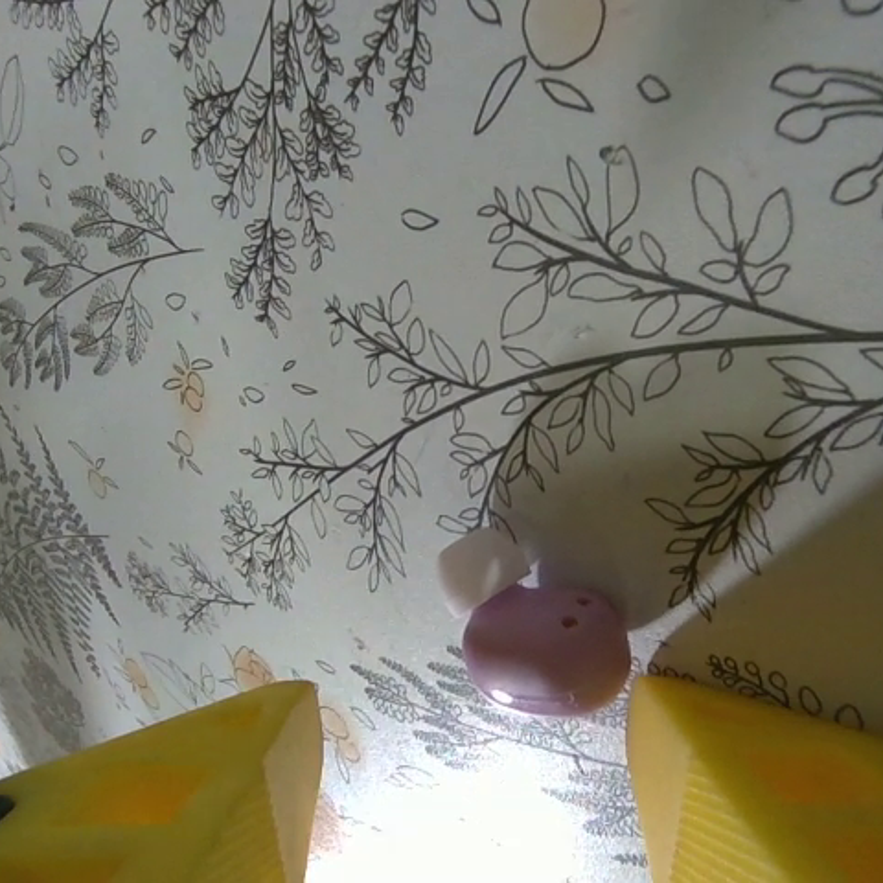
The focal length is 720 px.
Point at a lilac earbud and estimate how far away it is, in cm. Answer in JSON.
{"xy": [545, 652], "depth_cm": 8.4}
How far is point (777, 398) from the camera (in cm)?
6.8
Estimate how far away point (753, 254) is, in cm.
6.5
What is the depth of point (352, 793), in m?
0.152
